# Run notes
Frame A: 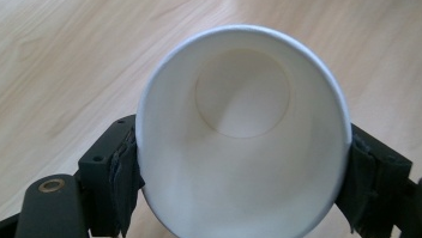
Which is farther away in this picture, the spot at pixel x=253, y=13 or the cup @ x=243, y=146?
the spot at pixel x=253, y=13
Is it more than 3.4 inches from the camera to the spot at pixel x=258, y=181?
yes
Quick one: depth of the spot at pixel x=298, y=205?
3.6 inches
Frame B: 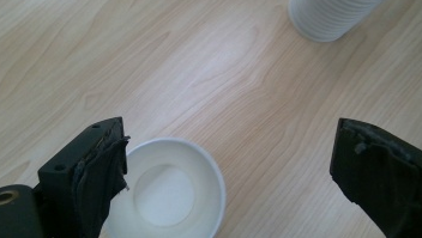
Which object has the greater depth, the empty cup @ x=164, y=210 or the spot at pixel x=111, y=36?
the spot at pixel x=111, y=36
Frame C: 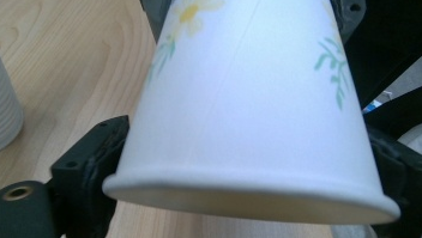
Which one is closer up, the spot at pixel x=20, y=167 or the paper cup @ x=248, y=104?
the paper cup @ x=248, y=104
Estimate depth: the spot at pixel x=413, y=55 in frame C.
12.4 inches
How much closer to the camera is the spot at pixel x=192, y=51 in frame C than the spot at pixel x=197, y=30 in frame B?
8.1 inches
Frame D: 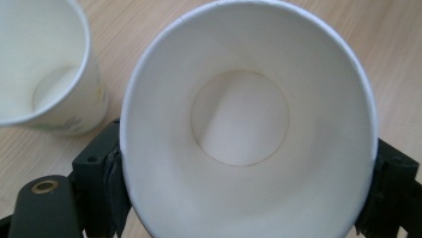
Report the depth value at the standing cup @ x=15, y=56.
6.1 inches
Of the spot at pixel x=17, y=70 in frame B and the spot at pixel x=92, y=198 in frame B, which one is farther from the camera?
the spot at pixel x=17, y=70 in frame B
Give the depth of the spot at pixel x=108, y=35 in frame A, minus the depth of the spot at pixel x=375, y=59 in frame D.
-1.4 inches
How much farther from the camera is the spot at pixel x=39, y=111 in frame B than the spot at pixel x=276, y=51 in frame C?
6.4 inches
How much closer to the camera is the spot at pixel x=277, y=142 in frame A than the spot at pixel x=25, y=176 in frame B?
3.1 inches
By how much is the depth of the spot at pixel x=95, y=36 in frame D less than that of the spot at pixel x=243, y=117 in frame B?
1.9 inches
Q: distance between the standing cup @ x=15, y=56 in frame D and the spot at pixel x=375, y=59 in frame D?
11.1 inches
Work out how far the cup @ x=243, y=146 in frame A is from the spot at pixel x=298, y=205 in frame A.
2.2 inches
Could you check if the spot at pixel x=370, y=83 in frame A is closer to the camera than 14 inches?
yes
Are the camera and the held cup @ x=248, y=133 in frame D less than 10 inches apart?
yes
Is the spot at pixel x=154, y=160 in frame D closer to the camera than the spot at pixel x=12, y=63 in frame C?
yes
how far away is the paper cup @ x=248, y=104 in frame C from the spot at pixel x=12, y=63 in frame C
11.6 inches
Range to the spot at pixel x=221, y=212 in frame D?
3.7 inches
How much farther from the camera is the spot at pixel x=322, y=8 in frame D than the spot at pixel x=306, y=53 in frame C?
7.1 inches
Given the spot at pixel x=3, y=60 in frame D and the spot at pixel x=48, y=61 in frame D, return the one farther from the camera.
the spot at pixel x=48, y=61 in frame D
